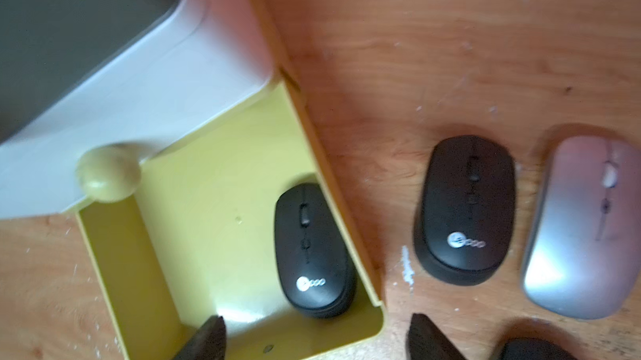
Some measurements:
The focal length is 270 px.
(1) In this frame rotated by 180 degrees, is the black mouse seen at (465,210) to the right or left of the pink-silver mouse seen at (590,227)? Answer in JSON.
Solution: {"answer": "right"}
(2) Pushing the black mouse seen at (465,210) from its left side in the image, would it travel toward the middle or the edge of the photo? Answer in JSON.
Solution: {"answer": "the edge"}
(3) Hit the pink-silver mouse seen at (590,227) sideways toward the farthest side edge of the frame. Which way is that, right or left? Answer in JSON.
Solution: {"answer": "left"}
